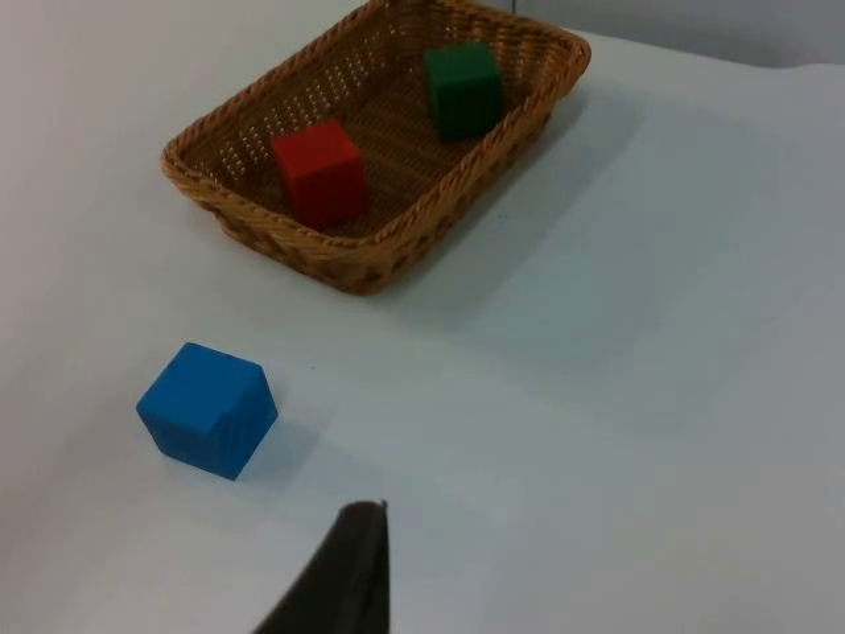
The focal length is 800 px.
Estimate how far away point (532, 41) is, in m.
0.62
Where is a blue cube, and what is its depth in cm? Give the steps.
Pixel: (206, 410)
Endpoints: (159, 375), (259, 441)
Size in pixels = √((259 - 159)² + (441 - 375)²) = 120 px
Physical size ≈ 6.6 cm
Depth = focal length · physical size / size in pixels = 800 · 6.6 / 120 = 44.0 cm
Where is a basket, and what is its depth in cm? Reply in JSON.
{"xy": [359, 75], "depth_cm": 65.7}
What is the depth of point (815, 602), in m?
0.39
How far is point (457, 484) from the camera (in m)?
0.44
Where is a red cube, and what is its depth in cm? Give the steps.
Pixel: (321, 164)
Endpoints: (308, 127), (341, 223)
Size in pixels = √((341 - 308)² + (223 - 127)²) = 102 px
Physical size ≈ 6.8 cm
Depth = focal length · physical size / size in pixels = 800 · 6.8 / 102 = 53.3 cm
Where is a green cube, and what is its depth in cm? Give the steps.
Pixel: (465, 75)
Endpoints: (458, 46), (472, 137)
Size in pixels = √((472 - 458)² + (137 - 46)²) = 92 px
Physical size ≈ 6.7 cm
Depth = focal length · physical size / size in pixels = 800 · 6.7 / 92 = 58.3 cm
